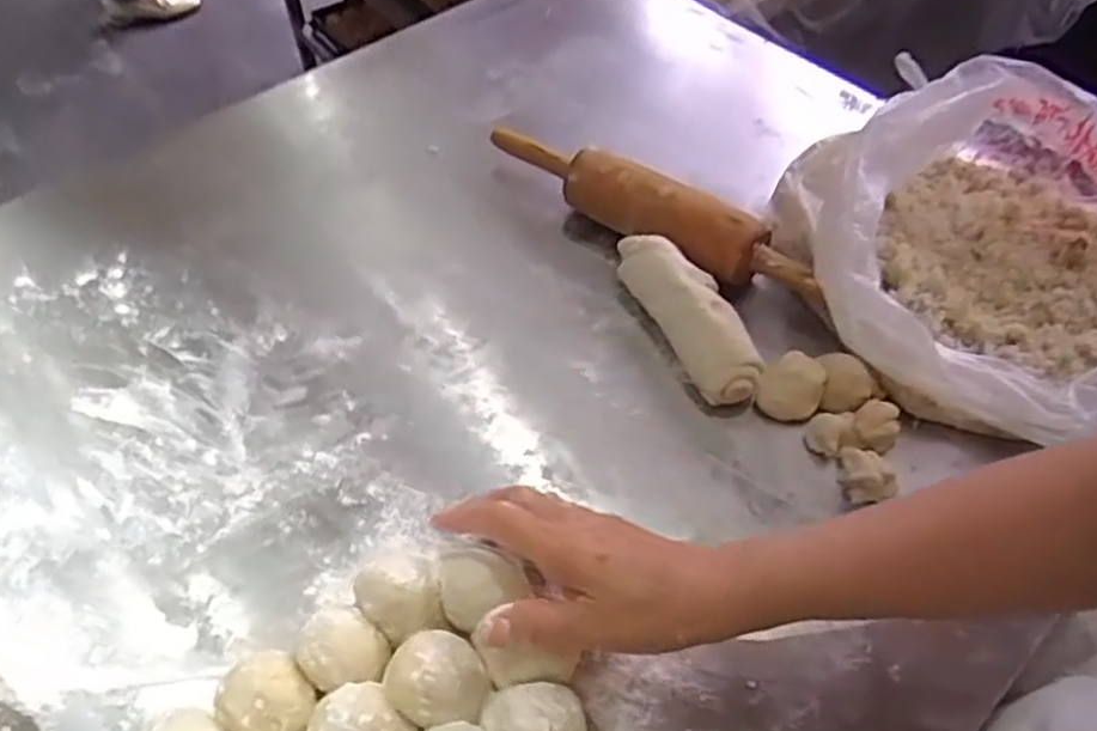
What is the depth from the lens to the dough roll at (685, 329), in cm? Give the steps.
Edges: (634, 235), (749, 403)
Real size across the line of sight ≈ 15.3 cm
Size in the image = √((749 - 634)² + (403 - 235)²) = 204 px
Focal length ≈ 830 px
Distance = focal length · real size / size in the image = 830 · 15.3 / 204 = 62.2 cm
